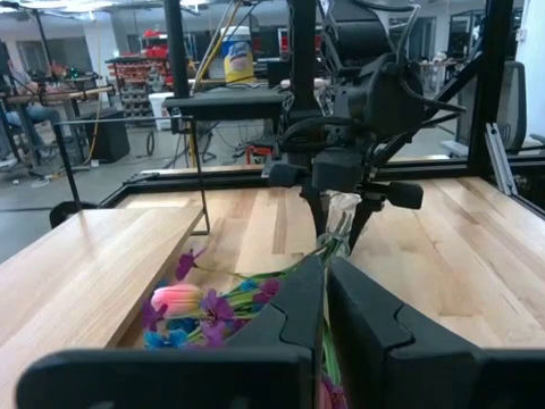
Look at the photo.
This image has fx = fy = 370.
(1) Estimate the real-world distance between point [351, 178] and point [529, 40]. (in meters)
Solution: Approximately 4.112 meters.
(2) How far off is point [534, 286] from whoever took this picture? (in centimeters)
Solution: Approximately 42.9 centimeters.
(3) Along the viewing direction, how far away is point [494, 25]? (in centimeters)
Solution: Approximately 66.7 centimeters.
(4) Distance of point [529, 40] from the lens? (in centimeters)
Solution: Approximately 336.1 centimeters.
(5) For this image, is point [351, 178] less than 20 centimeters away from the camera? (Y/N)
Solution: N.
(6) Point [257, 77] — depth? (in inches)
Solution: Approximately 60.9 inches.
